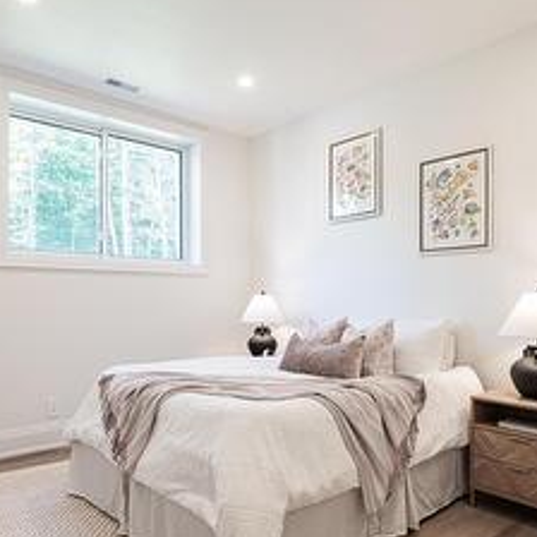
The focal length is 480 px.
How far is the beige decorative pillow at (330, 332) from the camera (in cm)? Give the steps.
Edge pixels: (306, 338), (349, 326)
Actual size ≈ 28.7 cm
Apparent size = √((349 - 306)² + (338 - 326)²) = 45 px
Depth = focal length · actual size / apparent size = 480 · 28.7 / 45 = 306.1 cm
